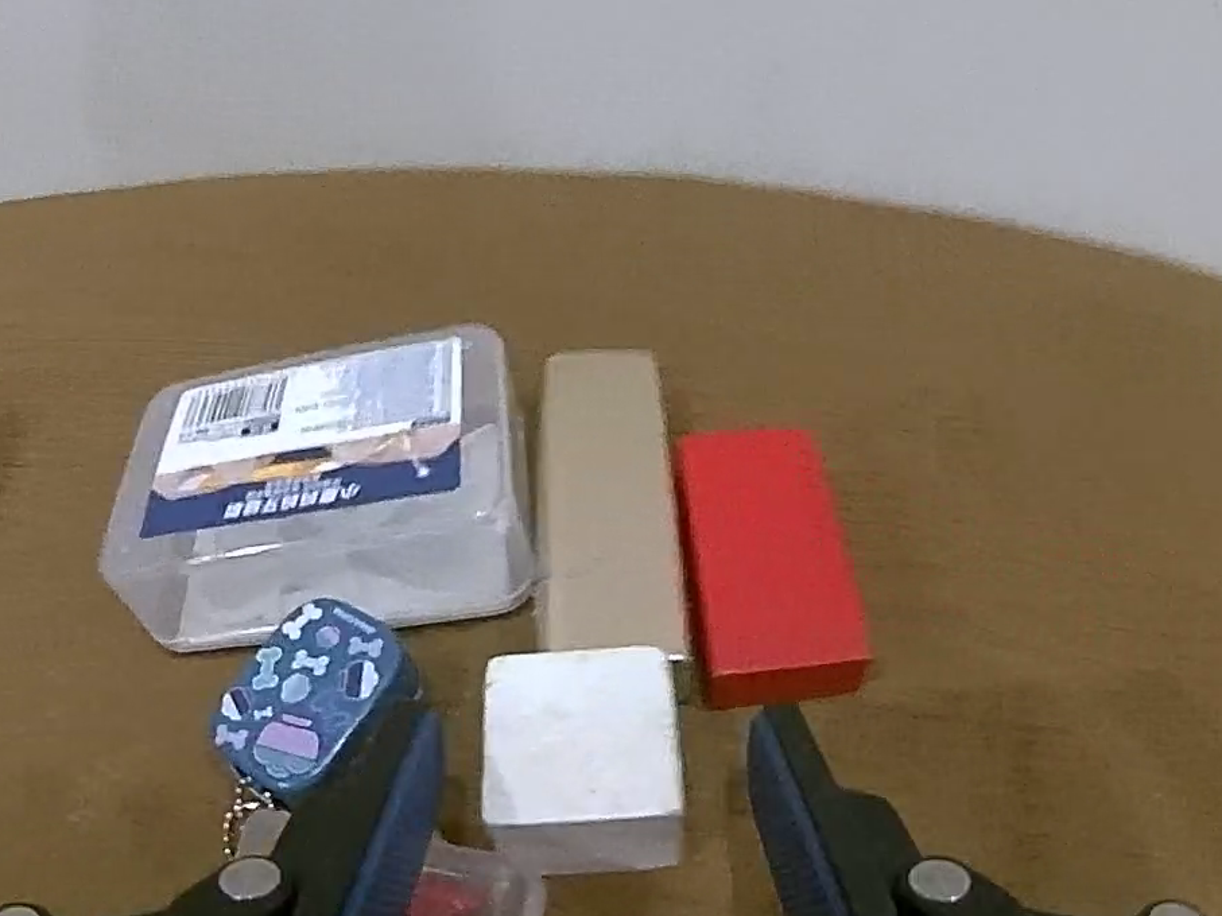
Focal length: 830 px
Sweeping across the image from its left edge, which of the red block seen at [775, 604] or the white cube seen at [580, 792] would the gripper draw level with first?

the white cube

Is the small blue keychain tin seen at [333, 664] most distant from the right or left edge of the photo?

right

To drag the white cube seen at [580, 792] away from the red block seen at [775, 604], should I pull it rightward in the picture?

no

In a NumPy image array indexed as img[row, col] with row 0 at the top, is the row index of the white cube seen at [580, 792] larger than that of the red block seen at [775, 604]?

yes

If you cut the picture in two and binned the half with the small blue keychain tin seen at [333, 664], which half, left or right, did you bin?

left

